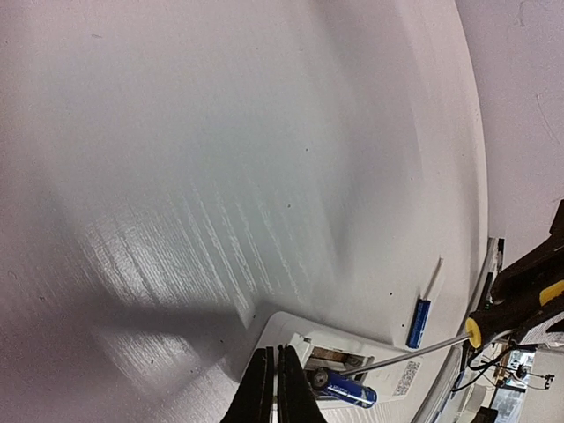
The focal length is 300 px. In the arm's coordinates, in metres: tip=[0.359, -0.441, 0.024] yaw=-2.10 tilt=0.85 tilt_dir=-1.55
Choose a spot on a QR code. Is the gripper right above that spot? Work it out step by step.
QR code: at (406, 382)
Spot straight below the gripper: (246, 347)
Offset right in the picture ≈ 0.121 m
Offset up in the picture ≈ -0.074 m
Picture right, in the arm's axes = (cos(yaw), sin(yaw)) = (cos(-2.10), sin(-2.10)) = (-0.505, -0.863)
Picture up, in the arm's axes = (-sin(yaw), cos(yaw)) = (0.863, -0.505)
Move = offset right * picture right + offset up * picture up = 0.121 * (-0.505, -0.863) + (-0.074) * (0.863, -0.505) = (-0.125, -0.067) m
Target = tip + move = (0.359, -0.441) + (-0.125, -0.067) = (0.234, -0.508) m
Distance to move = sqrt((-0.125)^2 + (-0.067)^2) = 0.142 m
Lined up (within 0.02 m)? 0.142 >= 0.02, so no
